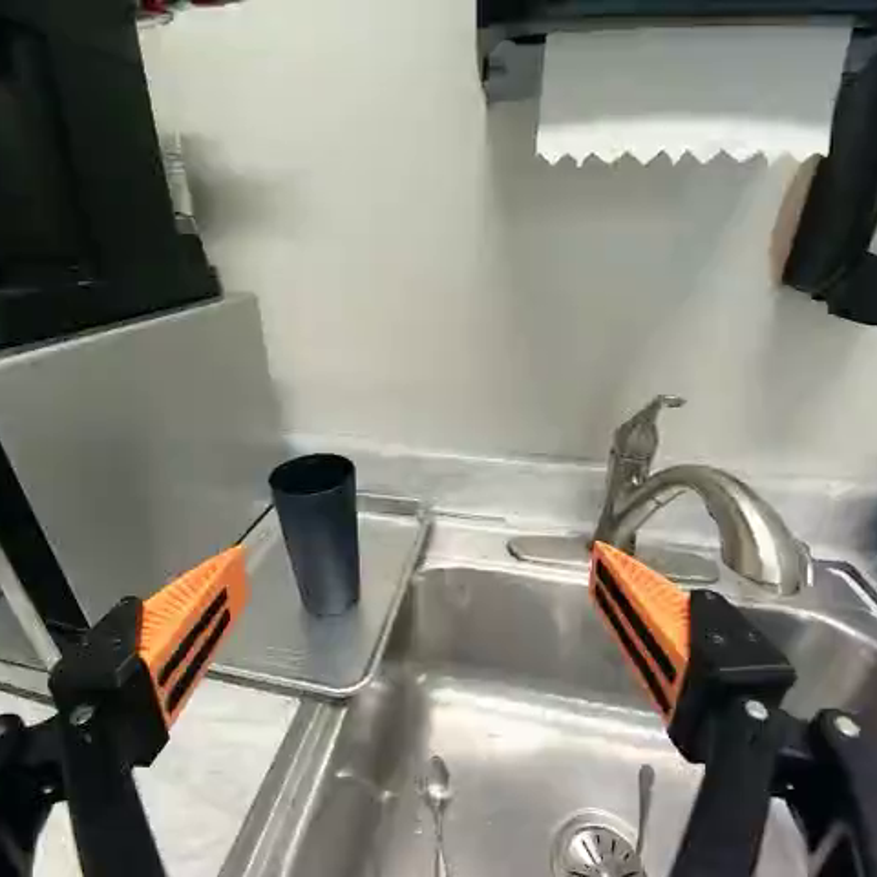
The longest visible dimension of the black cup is 0.176 m.
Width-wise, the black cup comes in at 0.073 m.
